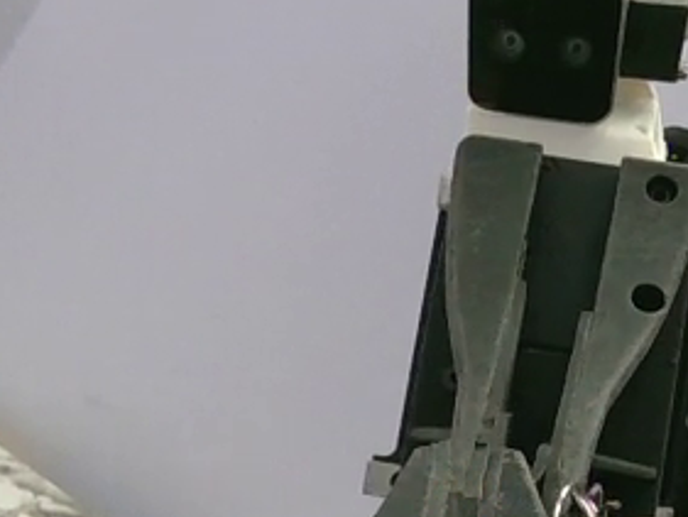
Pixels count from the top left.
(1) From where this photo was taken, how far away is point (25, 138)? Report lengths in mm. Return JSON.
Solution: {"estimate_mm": 979}
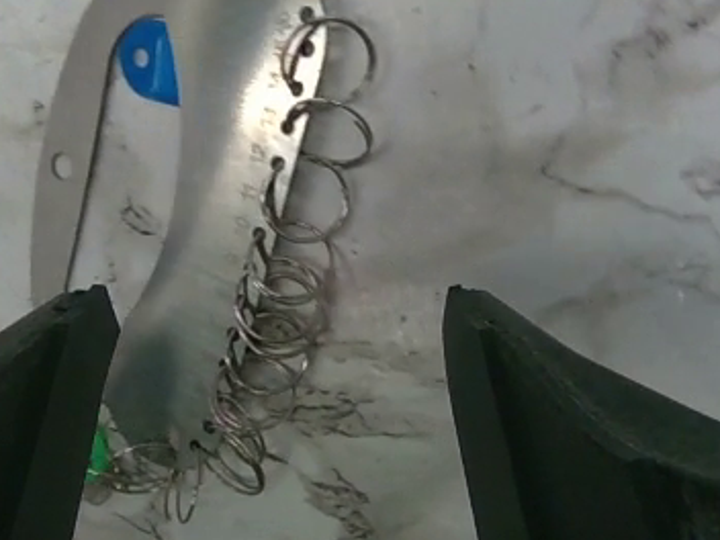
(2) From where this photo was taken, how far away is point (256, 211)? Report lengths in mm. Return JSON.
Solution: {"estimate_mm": 219}
